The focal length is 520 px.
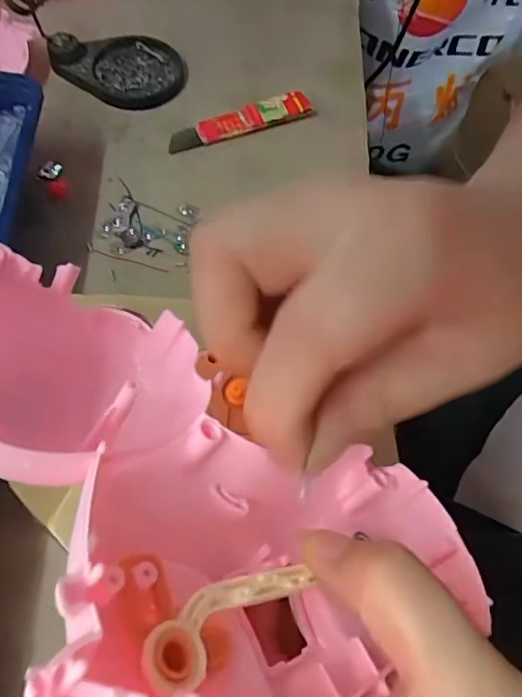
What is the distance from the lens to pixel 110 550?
12.7cm

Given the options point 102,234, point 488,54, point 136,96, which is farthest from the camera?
point 488,54

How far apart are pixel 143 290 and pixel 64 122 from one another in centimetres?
15.2

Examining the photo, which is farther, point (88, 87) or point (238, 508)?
point (88, 87)

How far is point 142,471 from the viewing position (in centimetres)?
13.4

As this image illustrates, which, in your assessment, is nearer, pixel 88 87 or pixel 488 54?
pixel 88 87

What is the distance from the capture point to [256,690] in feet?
0.374

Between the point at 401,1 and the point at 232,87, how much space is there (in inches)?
15.80

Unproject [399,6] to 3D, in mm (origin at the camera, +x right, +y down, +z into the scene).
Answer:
(173, -428, 639)

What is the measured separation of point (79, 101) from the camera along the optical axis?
1.197ft

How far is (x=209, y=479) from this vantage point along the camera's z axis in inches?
5.53

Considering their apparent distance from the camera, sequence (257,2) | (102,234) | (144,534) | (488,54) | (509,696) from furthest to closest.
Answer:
1. (488,54)
2. (257,2)
3. (102,234)
4. (144,534)
5. (509,696)

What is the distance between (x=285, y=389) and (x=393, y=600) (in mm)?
54

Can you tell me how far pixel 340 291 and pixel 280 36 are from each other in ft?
1.354

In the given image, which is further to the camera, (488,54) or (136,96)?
(488,54)

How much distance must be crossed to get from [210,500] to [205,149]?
27.5 cm

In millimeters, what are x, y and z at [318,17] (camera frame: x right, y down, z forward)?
(48, -276, 423)

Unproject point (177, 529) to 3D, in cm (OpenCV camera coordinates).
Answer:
(-2.2, 4.6, 13.5)

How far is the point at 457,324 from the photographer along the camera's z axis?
12.7 cm

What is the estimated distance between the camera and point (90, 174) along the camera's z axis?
33.0 cm

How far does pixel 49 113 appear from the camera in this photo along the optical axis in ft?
1.190

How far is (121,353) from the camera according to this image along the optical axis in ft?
0.516

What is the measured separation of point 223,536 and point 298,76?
0.349 metres
